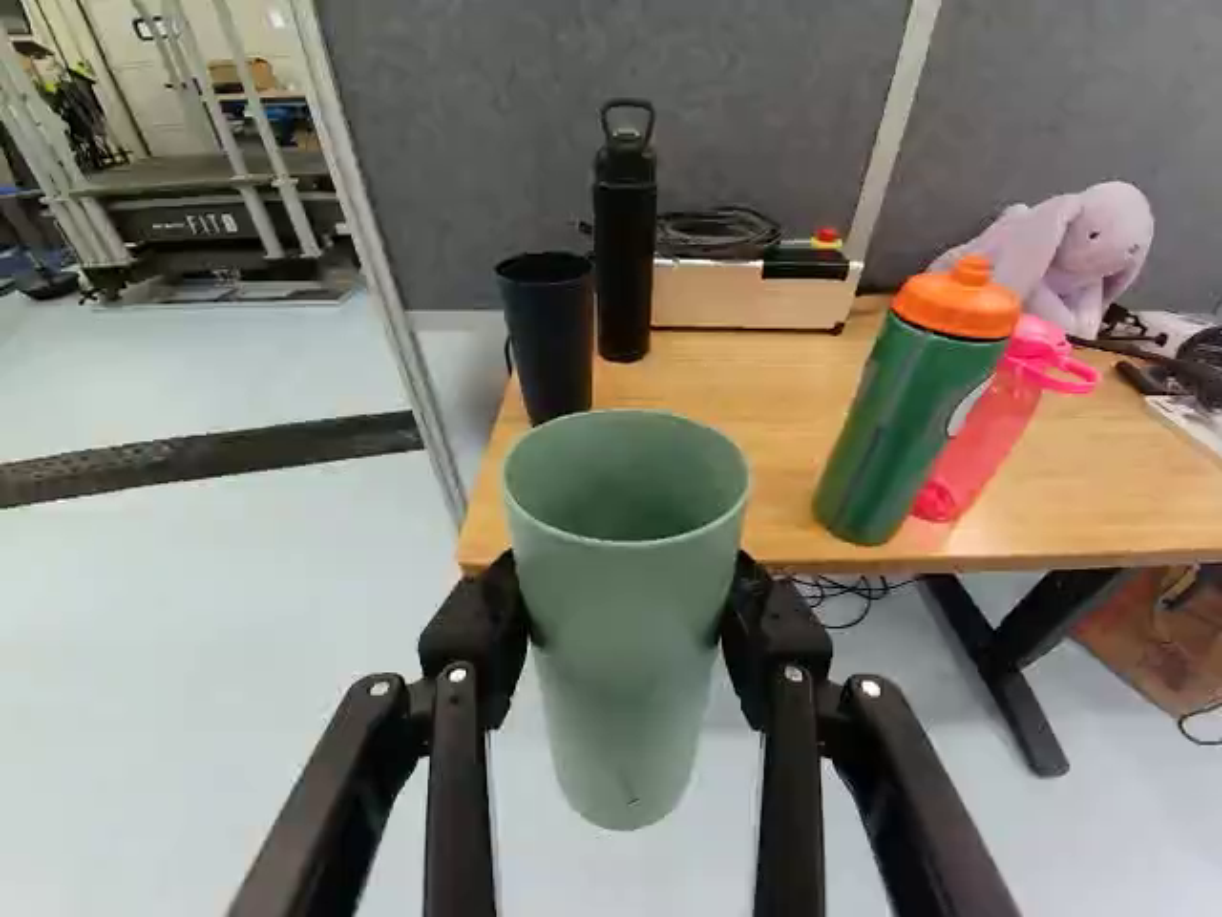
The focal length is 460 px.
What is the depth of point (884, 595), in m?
1.140
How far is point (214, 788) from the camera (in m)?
0.852
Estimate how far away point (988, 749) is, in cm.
88.0
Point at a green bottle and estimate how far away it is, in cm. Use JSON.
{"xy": [940, 344], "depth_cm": 27.3}
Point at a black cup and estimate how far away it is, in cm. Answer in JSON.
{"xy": [545, 285], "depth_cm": 37.8}
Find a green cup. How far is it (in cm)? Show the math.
Location: (625, 501)
Opposite edges: (613, 411), (680, 795)
Size in the image = √((680 - 613)² + (795 - 411)²) = 390 px
Actual size ≈ 16.2 cm
Depth = focal length × actual size / size in the image = 460 × 16.2 / 390 = 19.1 cm
